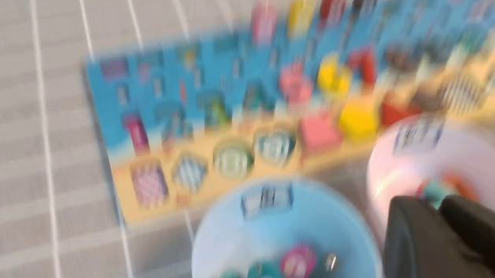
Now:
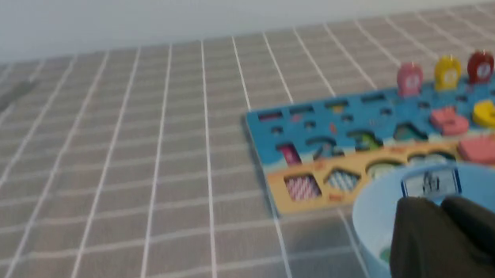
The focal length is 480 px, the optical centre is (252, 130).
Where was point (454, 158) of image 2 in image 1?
[294, 140]
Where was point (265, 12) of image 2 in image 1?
out of view
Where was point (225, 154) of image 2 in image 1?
[64, 131]
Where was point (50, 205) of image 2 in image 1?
out of view
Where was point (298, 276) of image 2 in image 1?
out of view
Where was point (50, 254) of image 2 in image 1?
out of view
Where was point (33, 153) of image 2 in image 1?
out of view
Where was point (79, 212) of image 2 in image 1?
out of view
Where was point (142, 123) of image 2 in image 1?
out of view
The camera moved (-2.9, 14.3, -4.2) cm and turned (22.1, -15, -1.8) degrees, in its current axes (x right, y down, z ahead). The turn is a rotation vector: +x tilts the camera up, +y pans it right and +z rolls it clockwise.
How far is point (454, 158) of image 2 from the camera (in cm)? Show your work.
Same point in image 1: (294, 140)
Lens distortion: small
With the camera's turn undone = (294, 140) rotated by (-22.1, 15, 1.8) degrees = (435, 349)
Parallax in y = 349 - 158 = 191 px
Pixels from centre = 349 - 130 = 219 px
Depth = (focal length * move down - pixels from centre * move ahead) / parallax = (480 * 14.3 - 219 * (-4.2)) / 191 = (6864 - (-919.8)) / 191 = 7783.8 / 191 = 40.8 cm
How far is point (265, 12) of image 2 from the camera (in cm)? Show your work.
Same point in image 1: out of view, so can't triangulate
Depth ~ 79.0 cm
